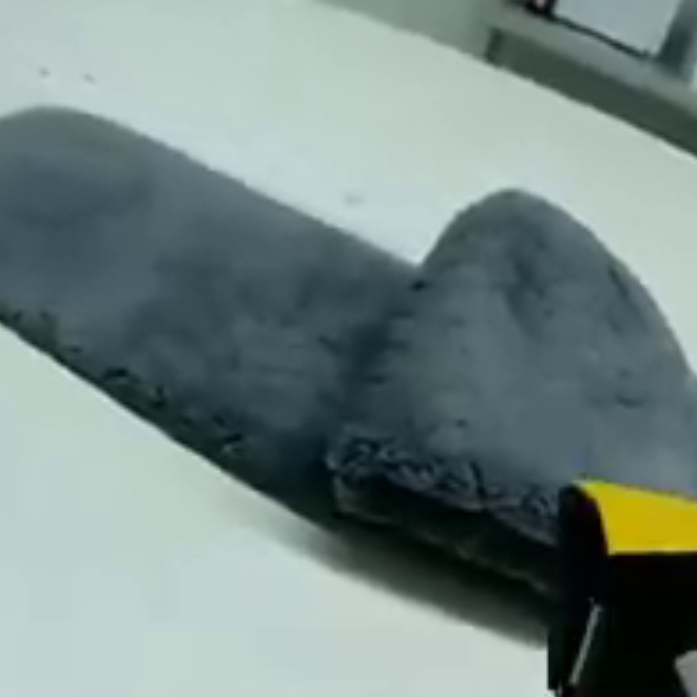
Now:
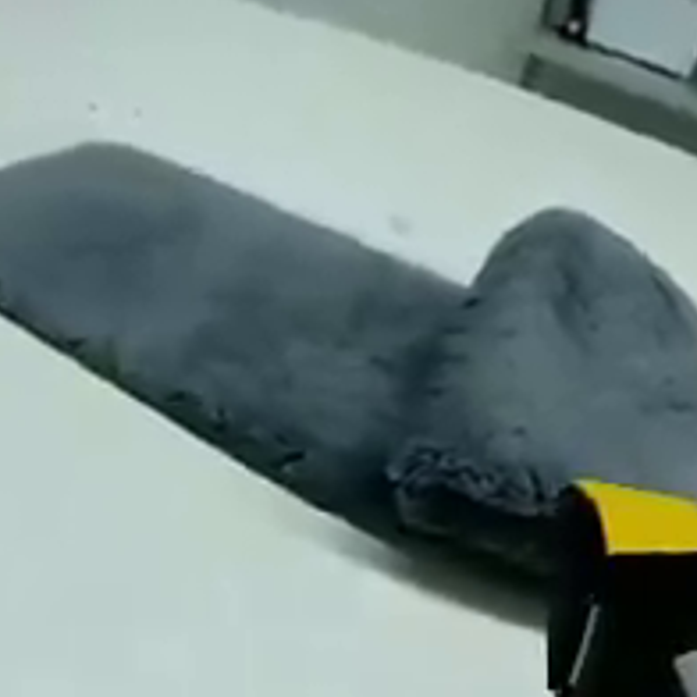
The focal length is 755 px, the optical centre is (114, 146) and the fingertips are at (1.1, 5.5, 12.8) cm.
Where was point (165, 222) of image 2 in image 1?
[115, 191]
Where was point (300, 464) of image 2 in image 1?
[239, 445]
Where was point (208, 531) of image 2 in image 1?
[145, 514]
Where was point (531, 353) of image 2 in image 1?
[480, 342]
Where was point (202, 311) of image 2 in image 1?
[149, 286]
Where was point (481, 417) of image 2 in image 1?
[424, 407]
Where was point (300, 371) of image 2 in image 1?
[246, 350]
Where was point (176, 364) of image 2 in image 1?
[118, 340]
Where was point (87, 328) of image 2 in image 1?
[27, 302]
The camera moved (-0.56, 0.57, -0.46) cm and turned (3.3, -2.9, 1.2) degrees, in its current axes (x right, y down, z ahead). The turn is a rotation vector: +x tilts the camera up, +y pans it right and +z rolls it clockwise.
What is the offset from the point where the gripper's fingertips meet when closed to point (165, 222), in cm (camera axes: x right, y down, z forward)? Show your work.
Match in image 1: (115, 191)
Lens distortion: too large to triangulate
Depth ≈ 37.9 cm
Right of the camera = (x - centre x) * depth / focal length = (165 - 114) * 37.9 / 755 = 2.6 cm
Down from the camera = (y - centre y) * depth / focal length = (222 - 146) * 37.9 / 755 = 3.8 cm
Offset = (right, down, depth) - fingertips = (2.6, 3.8, 37.9) - (1.1, 5.5, 12.8) = (1.5, -1.7, 25.1) cm
Would the fingertips close on that exact spot? no
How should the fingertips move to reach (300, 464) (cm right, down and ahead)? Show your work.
Match in image 1: (239, 445)
Lens distortion: too large to triangulate
Depth ≈ 23.3 cm
Right of the camera ≈ 6.3 cm
Down from the camera ≈ 10.7 cm
Offset = (right, down, depth) - fingertips = (6.3, 10.7, 23.3) - (1.1, 5.5, 12.8) = (5.2, 5.2, 10.5) cm
Would the fingertips close on that exact spot? no
